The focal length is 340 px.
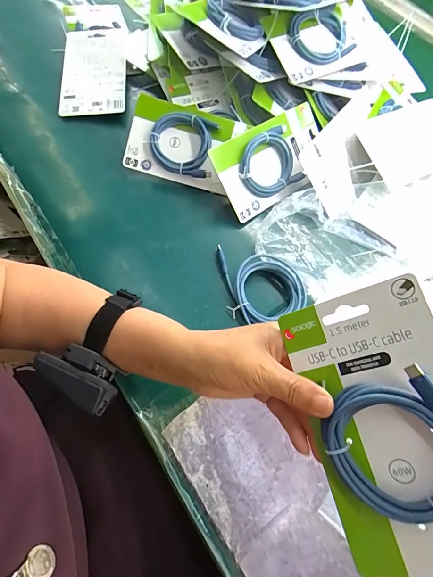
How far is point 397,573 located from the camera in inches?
8.43

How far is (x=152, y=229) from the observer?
441 millimetres

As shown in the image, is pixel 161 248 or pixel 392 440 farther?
pixel 161 248

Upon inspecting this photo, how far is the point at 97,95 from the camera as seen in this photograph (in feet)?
1.728

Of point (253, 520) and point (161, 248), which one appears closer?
point (253, 520)

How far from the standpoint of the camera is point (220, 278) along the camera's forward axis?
1.373ft

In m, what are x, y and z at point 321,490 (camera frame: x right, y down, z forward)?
(0.098, 0.188, 0.316)

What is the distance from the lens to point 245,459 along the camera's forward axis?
324mm

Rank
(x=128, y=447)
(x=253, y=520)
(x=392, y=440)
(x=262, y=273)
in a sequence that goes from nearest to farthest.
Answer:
(x=392, y=440), (x=253, y=520), (x=128, y=447), (x=262, y=273)

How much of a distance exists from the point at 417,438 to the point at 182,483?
0.676 ft

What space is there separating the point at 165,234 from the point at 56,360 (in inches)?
8.28

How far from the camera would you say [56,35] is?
0.602m

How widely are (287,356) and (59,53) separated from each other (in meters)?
0.656

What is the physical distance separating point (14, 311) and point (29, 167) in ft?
0.928

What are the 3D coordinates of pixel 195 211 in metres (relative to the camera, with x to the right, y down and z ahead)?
(-0.028, -0.103, 0.456)

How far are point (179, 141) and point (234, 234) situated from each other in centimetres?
15.2

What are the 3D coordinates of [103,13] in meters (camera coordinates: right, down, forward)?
(-0.201, -0.488, 0.603)

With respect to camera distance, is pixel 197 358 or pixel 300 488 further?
pixel 300 488

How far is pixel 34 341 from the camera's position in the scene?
30.1 centimetres

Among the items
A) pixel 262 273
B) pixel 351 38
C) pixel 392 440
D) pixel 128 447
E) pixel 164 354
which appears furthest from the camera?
pixel 351 38

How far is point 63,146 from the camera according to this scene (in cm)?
50.4

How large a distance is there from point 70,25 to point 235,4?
1.038 ft

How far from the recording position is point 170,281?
1.354 ft
